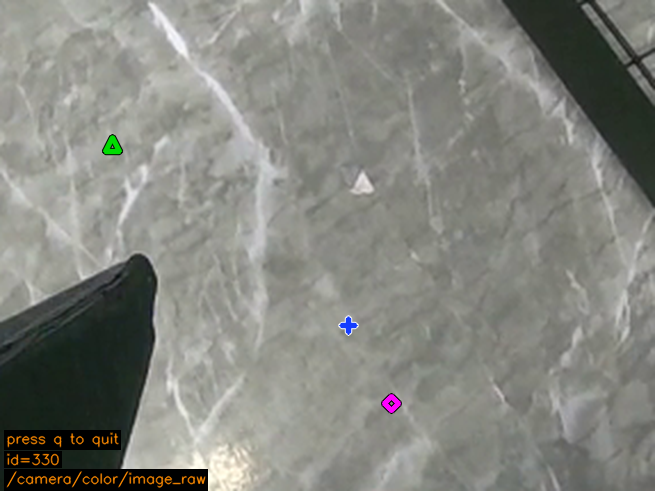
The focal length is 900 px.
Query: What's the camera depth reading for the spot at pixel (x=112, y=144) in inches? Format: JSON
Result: {"answer_in": 15.4}
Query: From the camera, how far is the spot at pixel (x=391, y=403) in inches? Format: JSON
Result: {"answer_in": 14.3}
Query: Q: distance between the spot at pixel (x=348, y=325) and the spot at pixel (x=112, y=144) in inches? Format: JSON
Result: {"answer_in": 5.0}
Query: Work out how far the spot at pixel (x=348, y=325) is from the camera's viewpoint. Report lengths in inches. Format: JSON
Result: {"answer_in": 14.6}
